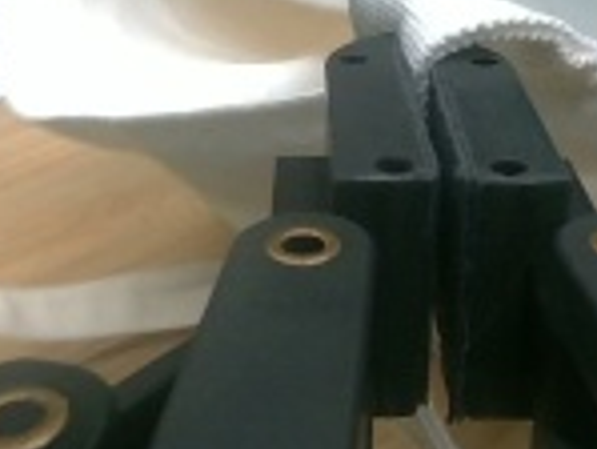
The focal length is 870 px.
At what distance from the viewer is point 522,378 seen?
0.09 meters

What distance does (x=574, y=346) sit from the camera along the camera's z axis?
0.244ft

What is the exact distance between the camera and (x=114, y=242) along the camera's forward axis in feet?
1.22

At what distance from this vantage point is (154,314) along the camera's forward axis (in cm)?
32.5

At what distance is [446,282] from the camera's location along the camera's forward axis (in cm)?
9.3

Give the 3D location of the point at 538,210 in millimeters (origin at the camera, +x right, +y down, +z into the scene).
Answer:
(24, -1, 84)

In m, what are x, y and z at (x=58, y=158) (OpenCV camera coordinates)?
(-0.116, -0.033, 0.430)

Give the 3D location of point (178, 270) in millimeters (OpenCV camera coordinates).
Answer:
(-46, 17, 344)

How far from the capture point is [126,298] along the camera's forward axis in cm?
32.9

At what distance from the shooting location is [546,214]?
0.09 metres

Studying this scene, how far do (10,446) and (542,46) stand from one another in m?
0.10

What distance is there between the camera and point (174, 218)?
0.38 metres

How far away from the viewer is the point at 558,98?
5.55 inches
